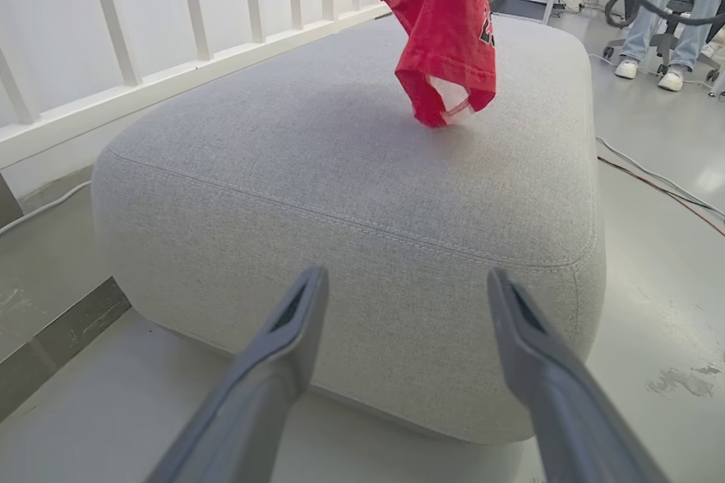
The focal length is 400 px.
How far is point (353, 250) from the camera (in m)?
0.335
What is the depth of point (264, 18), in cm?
106.4
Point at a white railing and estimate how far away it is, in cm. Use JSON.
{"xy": [115, 91], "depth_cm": 67.0}
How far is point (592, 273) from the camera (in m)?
0.334
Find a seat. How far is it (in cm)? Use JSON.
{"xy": [361, 180], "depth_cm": 35.5}
